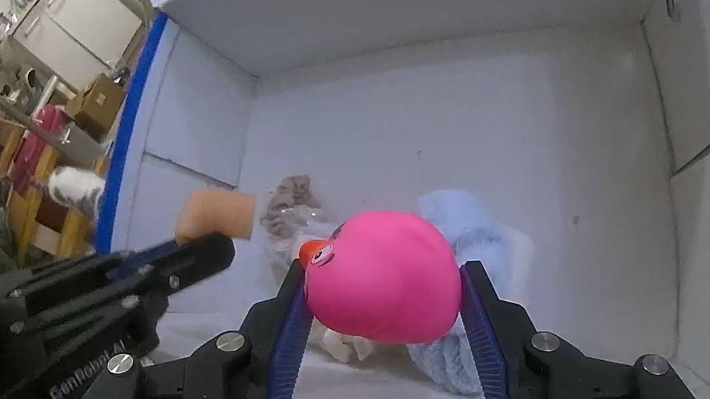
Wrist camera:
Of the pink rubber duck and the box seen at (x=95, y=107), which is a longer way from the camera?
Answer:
the box
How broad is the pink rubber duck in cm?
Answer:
4.4 centimetres
